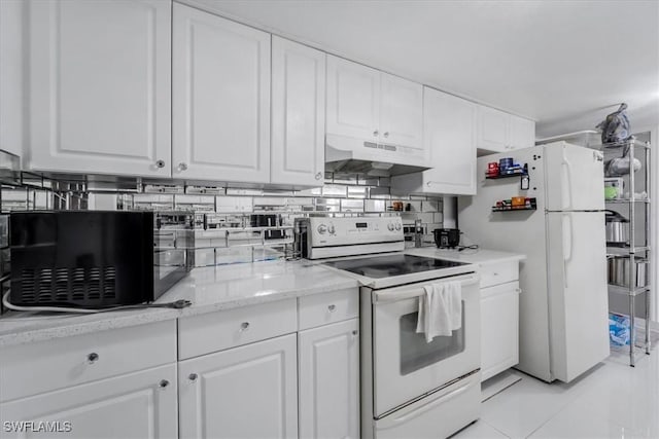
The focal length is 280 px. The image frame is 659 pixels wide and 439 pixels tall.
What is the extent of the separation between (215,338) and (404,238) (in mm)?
1735

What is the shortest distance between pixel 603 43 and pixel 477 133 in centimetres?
92

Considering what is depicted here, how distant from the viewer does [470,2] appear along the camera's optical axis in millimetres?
1342

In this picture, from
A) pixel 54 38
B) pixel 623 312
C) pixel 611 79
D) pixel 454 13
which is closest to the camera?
pixel 54 38

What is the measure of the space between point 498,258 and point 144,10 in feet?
8.13

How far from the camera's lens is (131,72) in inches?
48.6

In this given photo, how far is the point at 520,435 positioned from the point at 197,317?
189cm

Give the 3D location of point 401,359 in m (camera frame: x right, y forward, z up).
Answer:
(0.36, 1.42, -0.70)

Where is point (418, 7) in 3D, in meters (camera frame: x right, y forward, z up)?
(0.43, 1.38, 1.03)

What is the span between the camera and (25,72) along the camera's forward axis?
108 cm

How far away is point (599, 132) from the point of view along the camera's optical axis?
2.61 metres

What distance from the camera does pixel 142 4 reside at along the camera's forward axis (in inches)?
49.4

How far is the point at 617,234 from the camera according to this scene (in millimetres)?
2643

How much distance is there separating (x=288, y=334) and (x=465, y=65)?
6.59ft

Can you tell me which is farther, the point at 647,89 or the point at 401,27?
the point at 647,89

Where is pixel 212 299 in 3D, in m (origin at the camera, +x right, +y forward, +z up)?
(-0.44, 1.08, -0.31)

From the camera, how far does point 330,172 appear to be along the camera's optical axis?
215 cm

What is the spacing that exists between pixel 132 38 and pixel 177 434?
5.27ft

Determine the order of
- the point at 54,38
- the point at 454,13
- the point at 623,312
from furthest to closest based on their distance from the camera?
the point at 623,312
the point at 454,13
the point at 54,38

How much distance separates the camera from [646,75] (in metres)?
2.03

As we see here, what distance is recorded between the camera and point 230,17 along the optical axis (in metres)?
1.44

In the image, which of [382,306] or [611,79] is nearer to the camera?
[382,306]
